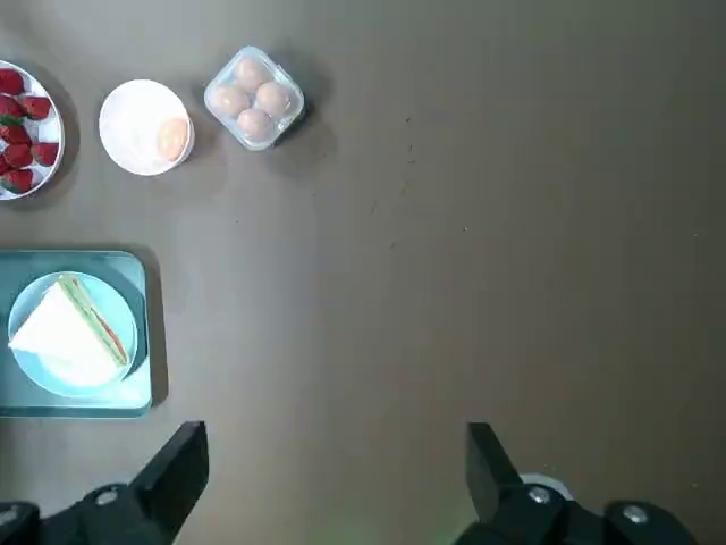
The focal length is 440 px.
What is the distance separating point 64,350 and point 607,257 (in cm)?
76.6

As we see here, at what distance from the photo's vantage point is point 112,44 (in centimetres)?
58.9

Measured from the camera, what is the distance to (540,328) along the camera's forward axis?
2.068 feet

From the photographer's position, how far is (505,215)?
609 mm

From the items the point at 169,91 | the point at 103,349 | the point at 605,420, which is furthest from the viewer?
the point at 605,420

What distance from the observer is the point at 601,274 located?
0.617m

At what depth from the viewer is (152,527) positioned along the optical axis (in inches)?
3.18

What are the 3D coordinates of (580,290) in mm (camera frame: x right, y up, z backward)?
(306, -22, -621)

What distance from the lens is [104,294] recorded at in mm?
620

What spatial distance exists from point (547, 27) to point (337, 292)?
0.452 meters

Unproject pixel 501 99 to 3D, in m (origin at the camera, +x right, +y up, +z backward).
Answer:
(0.185, 0.235, -0.587)

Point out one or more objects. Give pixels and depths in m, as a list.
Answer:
- plate [111, 304]: 0.623 m

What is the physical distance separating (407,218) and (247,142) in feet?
0.770

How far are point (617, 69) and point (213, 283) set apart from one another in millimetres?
625

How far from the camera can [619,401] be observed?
0.643m

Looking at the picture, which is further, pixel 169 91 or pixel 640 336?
pixel 640 336

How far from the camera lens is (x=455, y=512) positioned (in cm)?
67.5

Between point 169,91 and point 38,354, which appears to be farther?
point 38,354
